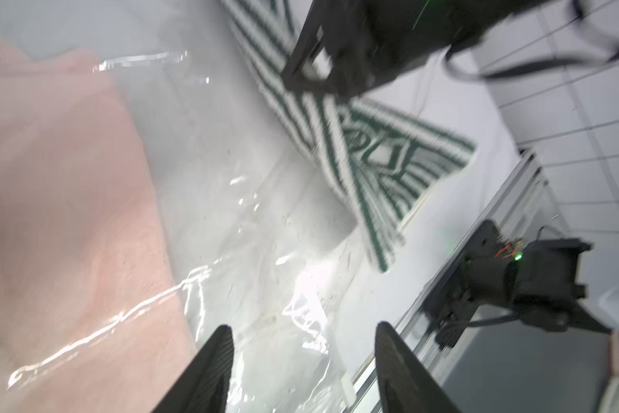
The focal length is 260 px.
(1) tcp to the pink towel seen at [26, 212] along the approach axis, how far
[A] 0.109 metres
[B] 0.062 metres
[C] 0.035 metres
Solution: A
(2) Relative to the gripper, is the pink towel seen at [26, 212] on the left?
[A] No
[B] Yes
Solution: B
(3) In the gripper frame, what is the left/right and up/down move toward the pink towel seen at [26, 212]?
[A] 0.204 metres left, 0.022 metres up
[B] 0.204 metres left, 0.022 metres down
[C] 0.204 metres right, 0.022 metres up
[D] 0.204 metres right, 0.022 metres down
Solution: B
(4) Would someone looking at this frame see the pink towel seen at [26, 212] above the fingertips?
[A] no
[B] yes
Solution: B
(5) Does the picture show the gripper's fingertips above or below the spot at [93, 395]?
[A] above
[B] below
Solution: A
